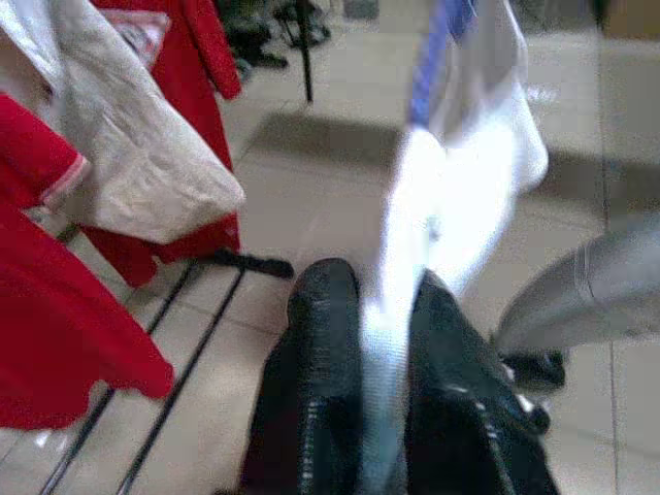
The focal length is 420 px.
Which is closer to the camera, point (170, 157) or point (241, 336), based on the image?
point (170, 157)

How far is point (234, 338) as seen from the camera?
912mm

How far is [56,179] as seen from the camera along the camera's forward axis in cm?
40.8

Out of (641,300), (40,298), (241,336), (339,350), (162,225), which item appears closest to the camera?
(339,350)

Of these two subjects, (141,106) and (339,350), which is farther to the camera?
(141,106)

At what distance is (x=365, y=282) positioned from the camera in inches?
2.96

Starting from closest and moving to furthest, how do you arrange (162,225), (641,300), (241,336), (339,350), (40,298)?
(339,350) < (641,300) < (40,298) < (162,225) < (241,336)

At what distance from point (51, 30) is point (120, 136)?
0.15 metres

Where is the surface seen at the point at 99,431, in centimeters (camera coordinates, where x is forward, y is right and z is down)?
(82.2, -47.0, 36.6)

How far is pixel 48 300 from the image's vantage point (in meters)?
0.50

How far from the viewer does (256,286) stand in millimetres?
991

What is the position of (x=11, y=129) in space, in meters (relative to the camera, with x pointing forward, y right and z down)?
(0.367, -0.288, -0.106)

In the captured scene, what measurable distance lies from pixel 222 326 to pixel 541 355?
2.170 ft

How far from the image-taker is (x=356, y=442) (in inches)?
2.51

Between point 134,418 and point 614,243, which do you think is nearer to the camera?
point 614,243

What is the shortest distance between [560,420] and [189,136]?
835 millimetres

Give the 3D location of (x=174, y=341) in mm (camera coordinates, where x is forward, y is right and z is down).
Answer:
(918, -355, 208)

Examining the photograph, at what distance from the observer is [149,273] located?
34.86 inches

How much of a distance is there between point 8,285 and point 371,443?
55.0 centimetres

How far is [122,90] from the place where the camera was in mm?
522

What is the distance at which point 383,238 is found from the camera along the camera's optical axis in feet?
0.25

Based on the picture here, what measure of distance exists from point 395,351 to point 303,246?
1003mm

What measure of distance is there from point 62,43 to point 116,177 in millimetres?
181
